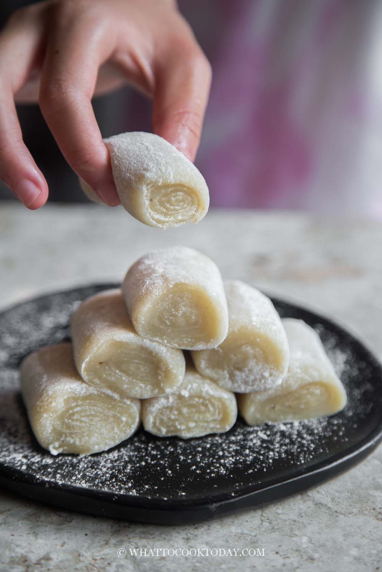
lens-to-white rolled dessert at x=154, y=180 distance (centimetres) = 27.6
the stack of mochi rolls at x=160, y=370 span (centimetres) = 10.9
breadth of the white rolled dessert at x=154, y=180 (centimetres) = 2.6
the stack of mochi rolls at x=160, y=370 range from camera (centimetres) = 29.9
